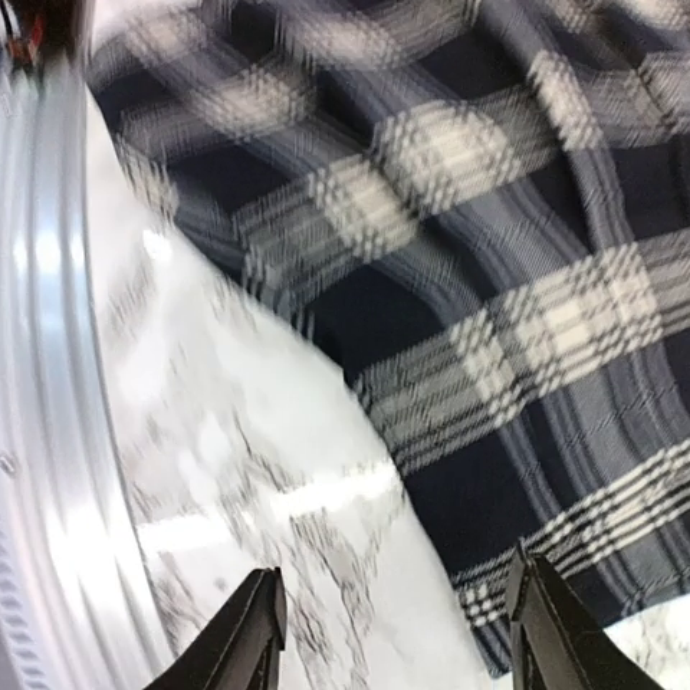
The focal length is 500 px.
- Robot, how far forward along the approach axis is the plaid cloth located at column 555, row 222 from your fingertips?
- 12.1 cm along the approach axis.
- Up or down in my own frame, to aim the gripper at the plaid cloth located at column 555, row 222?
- It's up in the gripper's frame.
